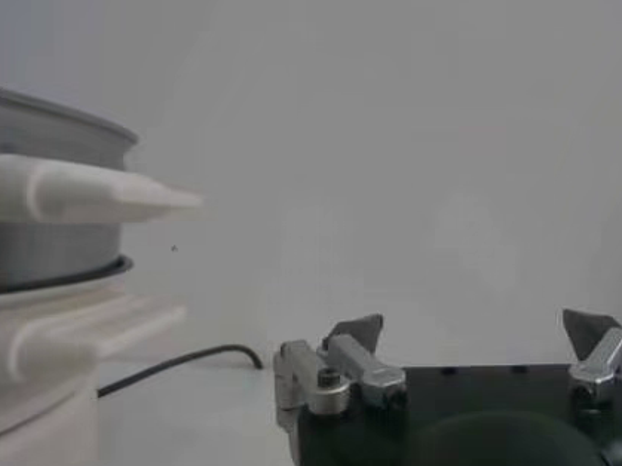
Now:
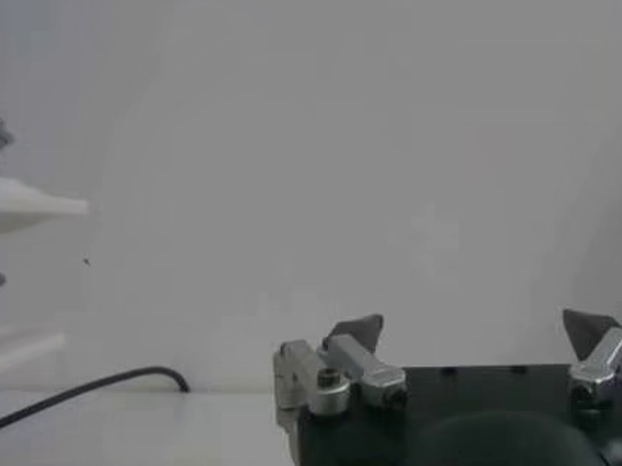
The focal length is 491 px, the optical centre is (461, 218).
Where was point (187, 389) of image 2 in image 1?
[260, 366]
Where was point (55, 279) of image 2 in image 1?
[150, 263]
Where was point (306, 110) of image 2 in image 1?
[370, 107]
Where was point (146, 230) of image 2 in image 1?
[226, 219]
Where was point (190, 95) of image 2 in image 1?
[266, 95]
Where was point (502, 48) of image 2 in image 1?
[558, 44]
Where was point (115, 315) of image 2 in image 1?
[200, 296]
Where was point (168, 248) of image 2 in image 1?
[246, 236]
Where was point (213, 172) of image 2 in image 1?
[285, 166]
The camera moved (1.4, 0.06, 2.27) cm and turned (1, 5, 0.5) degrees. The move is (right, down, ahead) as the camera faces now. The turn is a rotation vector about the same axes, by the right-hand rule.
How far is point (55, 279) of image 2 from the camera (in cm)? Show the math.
Same point in image 1: (150, 263)
Lens distortion: too large to triangulate
Depth by eye ≈ 48.3 cm
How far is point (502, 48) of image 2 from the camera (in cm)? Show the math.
Same point in image 1: (558, 44)
Lens distortion: small
Without the rotation = (558, 44) rotated by (-1, -5, -0.5) degrees = (512, 55)
Parallax in x = 512 - 502 = 10 px
Pixels from centre = 512 - 461 = 51 px
Depth = (focal length · move right - pixels from centre · move ahead) / parallax = (491 · 1.4 - 51 · 2.27) / 10 = (687.4 - 115.77) / 10 = 571.63 / 10 = 57.2 cm
